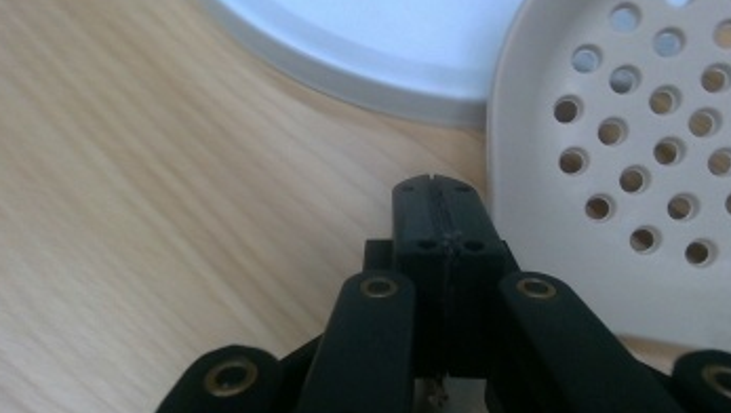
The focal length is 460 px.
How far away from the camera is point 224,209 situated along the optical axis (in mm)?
114

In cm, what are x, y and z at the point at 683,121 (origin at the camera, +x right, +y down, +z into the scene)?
(6.7, -1.8, 9.2)

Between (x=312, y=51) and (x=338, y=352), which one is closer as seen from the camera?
(x=338, y=352)

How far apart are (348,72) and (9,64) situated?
9.3 cm

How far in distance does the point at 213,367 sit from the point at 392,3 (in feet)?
0.370

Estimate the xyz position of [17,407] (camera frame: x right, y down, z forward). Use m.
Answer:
(-0.068, 0.040, 0.093)

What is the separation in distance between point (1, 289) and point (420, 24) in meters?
0.122

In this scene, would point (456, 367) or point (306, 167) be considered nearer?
point (456, 367)

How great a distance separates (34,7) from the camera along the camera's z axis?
0.136m

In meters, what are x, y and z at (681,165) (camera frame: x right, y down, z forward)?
(0.067, -0.009, 0.094)

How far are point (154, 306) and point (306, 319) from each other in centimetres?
3.3

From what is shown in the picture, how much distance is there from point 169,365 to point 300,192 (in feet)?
0.158

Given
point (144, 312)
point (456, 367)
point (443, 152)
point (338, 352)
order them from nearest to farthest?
1. point (338, 352)
2. point (456, 367)
3. point (144, 312)
4. point (443, 152)

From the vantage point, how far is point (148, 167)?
0.117 m

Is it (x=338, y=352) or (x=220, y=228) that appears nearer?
(x=338, y=352)

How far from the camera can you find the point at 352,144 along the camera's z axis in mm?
124

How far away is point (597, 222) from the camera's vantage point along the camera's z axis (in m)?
0.098

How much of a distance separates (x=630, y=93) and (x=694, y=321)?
5.0 cm

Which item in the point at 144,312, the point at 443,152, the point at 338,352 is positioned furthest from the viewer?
the point at 443,152

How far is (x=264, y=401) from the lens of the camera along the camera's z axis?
2.20 inches

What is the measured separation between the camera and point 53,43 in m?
0.131

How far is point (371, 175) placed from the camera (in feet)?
0.396

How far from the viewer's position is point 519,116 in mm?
97
